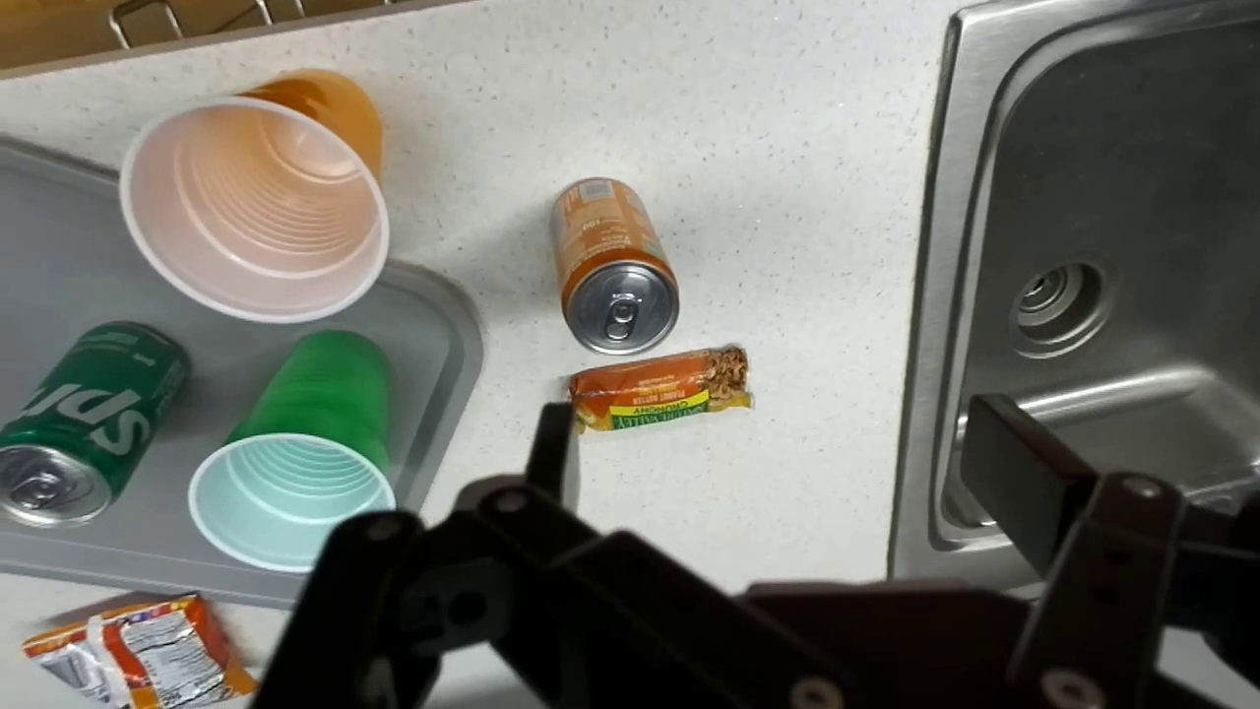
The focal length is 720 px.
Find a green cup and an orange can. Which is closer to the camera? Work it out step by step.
Green cup: pixel (290, 479), depth ≈ 40.3 cm
Orange can: pixel (614, 274), depth ≈ 32.9 cm
Compare the depths: 32.9 < 40.3
Closer to the camera: orange can
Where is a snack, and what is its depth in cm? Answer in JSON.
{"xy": [658, 390], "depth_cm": 46.9}
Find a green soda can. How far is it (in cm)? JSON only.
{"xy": [76, 436], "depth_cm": 33.5}
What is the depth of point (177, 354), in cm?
41.7
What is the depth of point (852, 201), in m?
0.445
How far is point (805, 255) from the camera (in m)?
0.461
